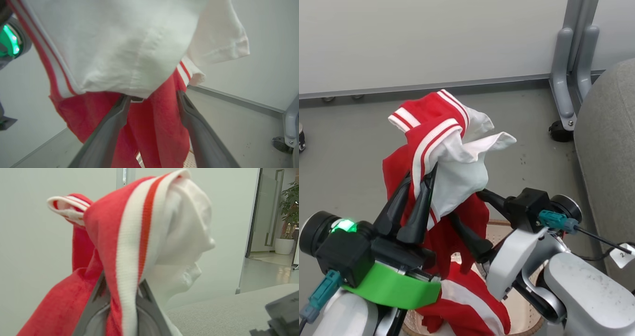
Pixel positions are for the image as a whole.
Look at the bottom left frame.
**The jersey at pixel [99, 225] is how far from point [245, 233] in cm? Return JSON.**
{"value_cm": 143.6}

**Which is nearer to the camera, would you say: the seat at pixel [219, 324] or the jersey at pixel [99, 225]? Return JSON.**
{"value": "jersey"}

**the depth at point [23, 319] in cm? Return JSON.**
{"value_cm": 62.4}

